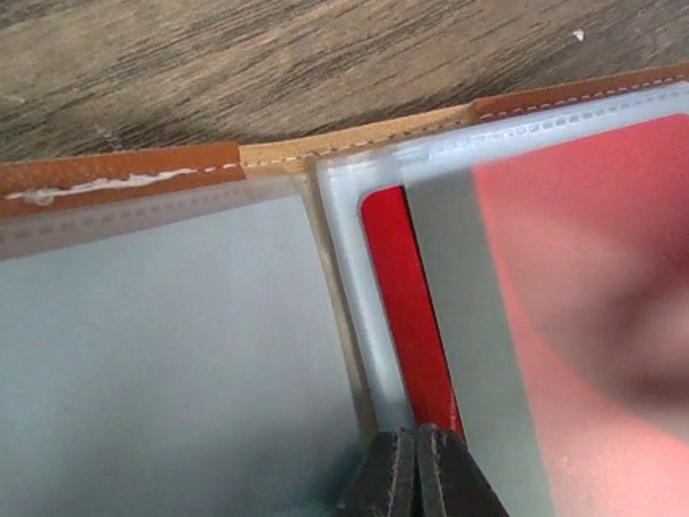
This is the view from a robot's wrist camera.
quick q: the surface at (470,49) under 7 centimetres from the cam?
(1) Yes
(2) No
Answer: (2)
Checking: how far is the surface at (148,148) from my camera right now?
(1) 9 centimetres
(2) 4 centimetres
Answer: (1)
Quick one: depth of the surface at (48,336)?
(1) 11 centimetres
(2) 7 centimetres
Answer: (2)
